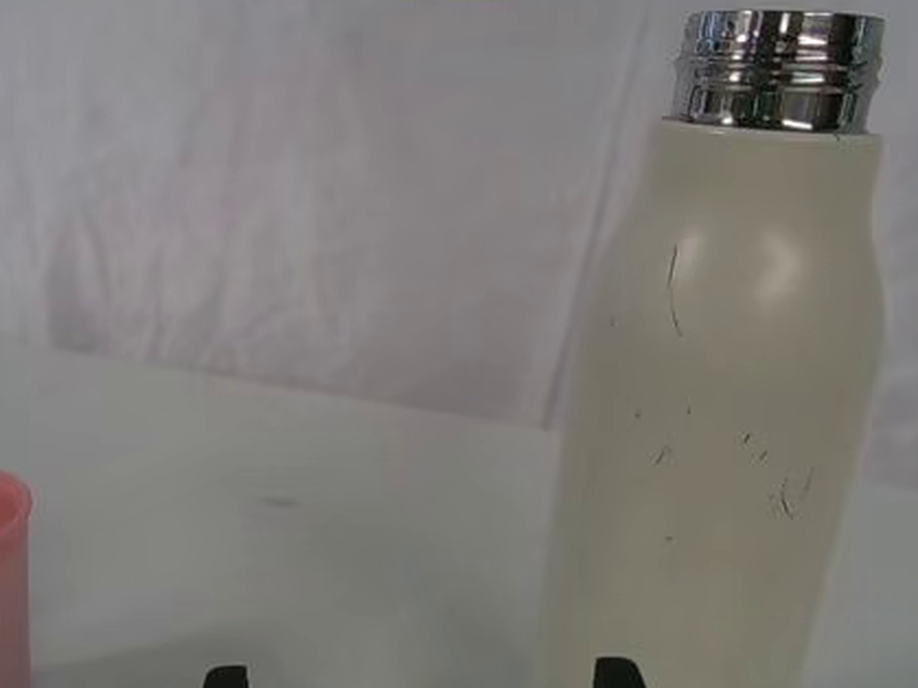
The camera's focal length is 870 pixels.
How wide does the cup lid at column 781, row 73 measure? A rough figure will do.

roughly 22 millimetres

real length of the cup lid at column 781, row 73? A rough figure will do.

roughly 38 millimetres

